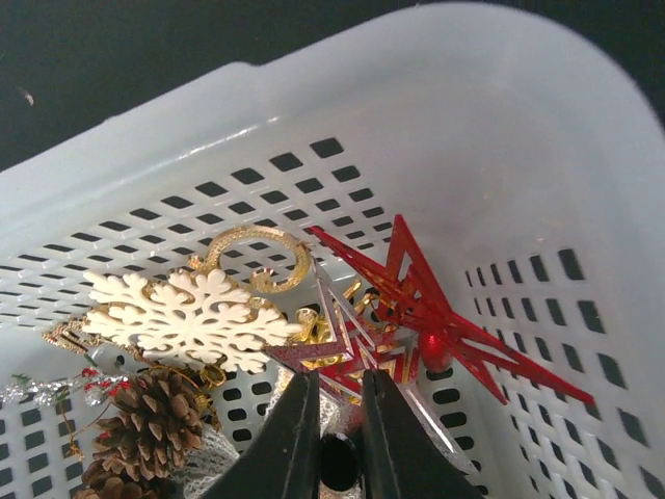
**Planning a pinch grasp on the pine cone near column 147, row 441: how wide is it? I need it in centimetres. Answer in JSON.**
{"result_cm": 4.8}

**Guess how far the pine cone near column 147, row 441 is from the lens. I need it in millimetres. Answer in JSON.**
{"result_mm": 160}

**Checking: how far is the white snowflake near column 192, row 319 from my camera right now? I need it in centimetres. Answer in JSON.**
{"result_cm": 15.3}

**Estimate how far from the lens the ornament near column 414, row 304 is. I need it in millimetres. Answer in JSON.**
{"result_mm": 122}

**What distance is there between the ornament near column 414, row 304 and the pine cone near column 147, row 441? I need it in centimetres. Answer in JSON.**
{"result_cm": 12.0}

